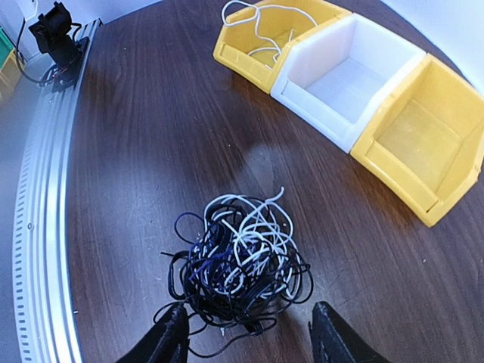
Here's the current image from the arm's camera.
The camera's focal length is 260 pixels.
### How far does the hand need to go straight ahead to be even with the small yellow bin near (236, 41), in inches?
13.4 inches.

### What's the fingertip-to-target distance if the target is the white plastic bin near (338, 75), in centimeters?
Around 35.2 centimeters to the white plastic bin near (338, 75).

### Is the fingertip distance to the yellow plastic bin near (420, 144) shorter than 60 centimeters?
yes

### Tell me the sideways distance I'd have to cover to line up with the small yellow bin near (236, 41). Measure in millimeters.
About 17 millimeters to the left, I think.

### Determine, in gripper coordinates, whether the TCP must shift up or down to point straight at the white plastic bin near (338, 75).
In the tool frame, the vertical direction toward the white plastic bin near (338, 75) is up.

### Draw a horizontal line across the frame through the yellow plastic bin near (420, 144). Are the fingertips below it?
Yes.

